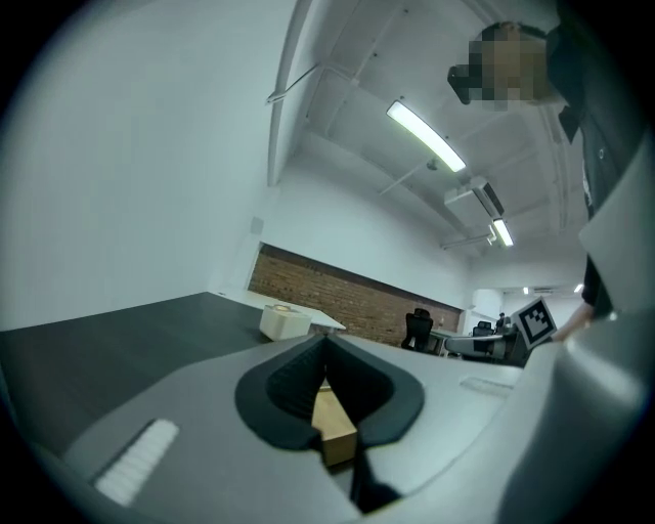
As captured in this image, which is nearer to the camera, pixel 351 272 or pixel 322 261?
pixel 322 261

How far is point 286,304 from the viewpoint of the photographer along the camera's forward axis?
166.4 centimetres

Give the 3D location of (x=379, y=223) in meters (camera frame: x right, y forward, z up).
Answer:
(0.939, 2.576, 0.670)

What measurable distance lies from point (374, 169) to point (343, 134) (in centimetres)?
73.2

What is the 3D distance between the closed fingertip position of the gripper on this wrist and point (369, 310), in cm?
259.8

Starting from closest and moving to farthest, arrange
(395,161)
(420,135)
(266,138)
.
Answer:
(266,138), (420,135), (395,161)

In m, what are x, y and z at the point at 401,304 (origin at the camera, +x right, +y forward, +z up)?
(1.451, 2.713, -0.810)

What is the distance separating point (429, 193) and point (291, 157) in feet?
8.278

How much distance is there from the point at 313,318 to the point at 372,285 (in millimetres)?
1492

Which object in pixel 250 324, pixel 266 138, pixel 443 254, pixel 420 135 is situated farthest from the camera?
pixel 443 254

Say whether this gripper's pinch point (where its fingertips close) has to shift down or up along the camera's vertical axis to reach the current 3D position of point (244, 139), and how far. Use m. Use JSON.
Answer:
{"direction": "up", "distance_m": 0.757}

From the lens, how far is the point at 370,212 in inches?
99.98

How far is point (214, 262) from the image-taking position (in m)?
0.971

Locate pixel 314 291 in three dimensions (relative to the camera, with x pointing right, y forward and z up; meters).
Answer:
(-0.152, 2.201, -0.422)

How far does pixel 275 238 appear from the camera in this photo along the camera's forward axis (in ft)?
6.470

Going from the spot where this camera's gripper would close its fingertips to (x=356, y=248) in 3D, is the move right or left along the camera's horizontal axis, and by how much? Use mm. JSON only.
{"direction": "right", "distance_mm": 480}

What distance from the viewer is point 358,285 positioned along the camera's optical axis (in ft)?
8.055

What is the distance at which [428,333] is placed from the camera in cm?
189.2

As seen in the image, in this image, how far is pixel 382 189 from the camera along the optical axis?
2604 mm

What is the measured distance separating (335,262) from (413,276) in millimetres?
1681

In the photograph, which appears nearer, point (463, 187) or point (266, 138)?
point (266, 138)

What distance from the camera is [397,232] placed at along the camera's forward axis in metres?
2.707

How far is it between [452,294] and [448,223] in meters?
1.813

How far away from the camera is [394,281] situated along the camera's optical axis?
8.430 feet

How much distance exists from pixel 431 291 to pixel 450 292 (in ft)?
2.944

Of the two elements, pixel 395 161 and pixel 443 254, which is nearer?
pixel 395 161

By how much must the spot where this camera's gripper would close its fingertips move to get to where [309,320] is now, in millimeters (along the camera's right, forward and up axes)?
(-80, 570, -217)
